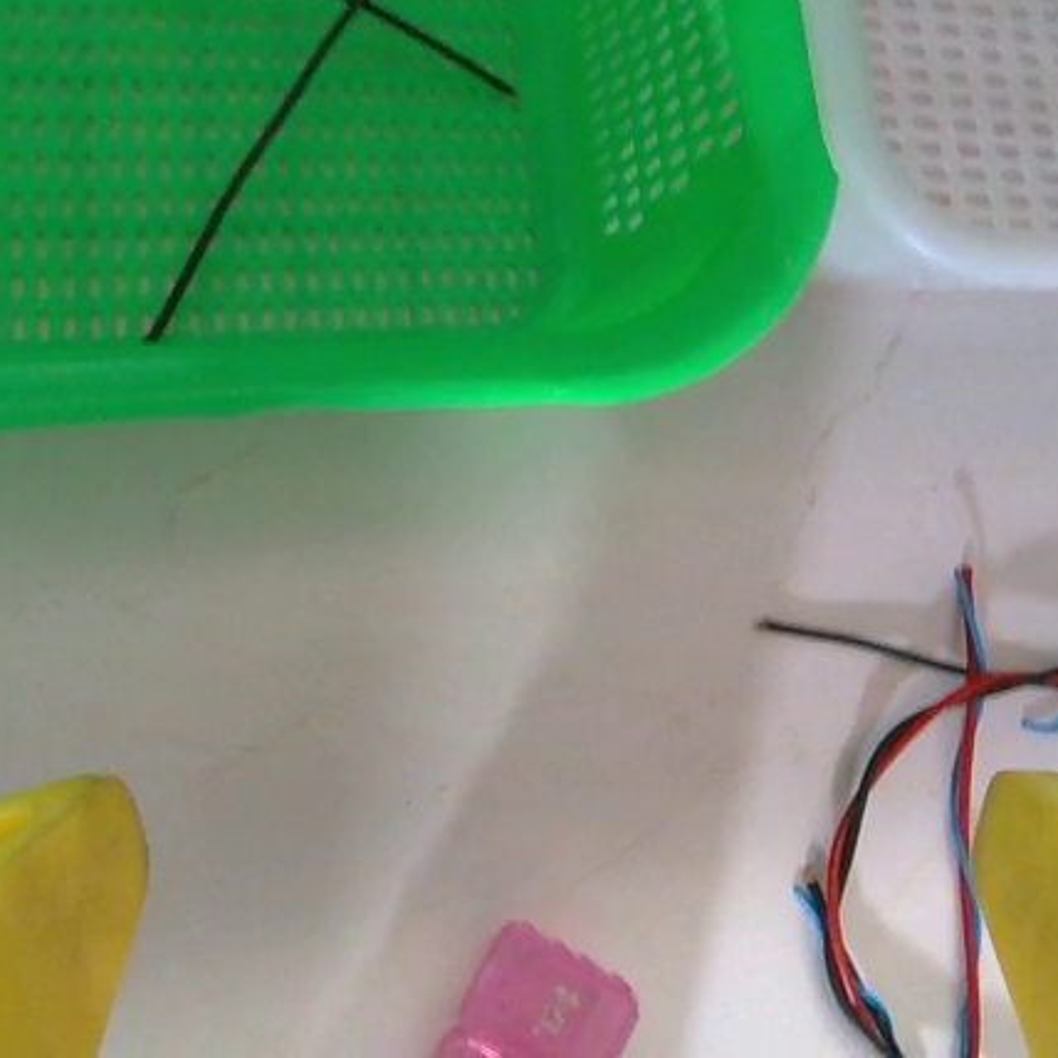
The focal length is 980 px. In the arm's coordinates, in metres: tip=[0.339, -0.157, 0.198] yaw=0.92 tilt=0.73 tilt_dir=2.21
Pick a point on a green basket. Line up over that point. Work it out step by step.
Green basket: pixel (11, 105)
Spot straight below the gripper: (400, 751)
Error right in the picture ~ -0.116 m
Error up in the picture ~ 0.177 m
Picture right, in the arm's axes = (cos(yaw), sin(yaw)) = (cos(0.92), sin(0.92)) = (0.606, 0.796)
Picture up, in the arm's axes = (-sin(yaw), cos(yaw)) = (-0.796, 0.606)
Move = error right * picture right + error up * picture up = -0.116 * (0.606, 0.796) + 0.177 * (-0.796, 0.606) = (-0.211, 0.015) m
Target = tip + move = (0.339, -0.157) + (-0.211, 0.015) = (0.128, -0.142) m
Length of the move = sqrt((-0.211)**2 + 0.015**2) = 0.212 m
Lined up already (within 0.02 m)? 0.212 >= 0.02, so no
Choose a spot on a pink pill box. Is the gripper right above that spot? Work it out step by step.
Pink pill box: pixel (537, 1002)
Spot straight below the gripper: (400, 751)
Error right in the picture ~ 0.033 m
Error up in the picture ~ -0.060 m
Picture right, in the arm's axes = (cos(yaw), sin(yaw)) = (cos(0.92), sin(0.92)) = (0.606, 0.796)
Picture up, in the arm's axes = (-sin(yaw), cos(yaw)) = (-0.796, 0.606)
Move = error right * picture right + error up * picture up = 0.033 * (0.606, 0.796) + (-0.060) * (-0.796, 0.606) = (0.068, -0.010) m
Target = tip + move = (0.339, -0.157) + (0.068, -0.010) = (0.407, -0.167) m
Length of the move = sqrt(0.068**2 + (-0.010)**2) = 0.069 m
Lined up (within 0.02 m)? 0.069 >= 0.02, so no
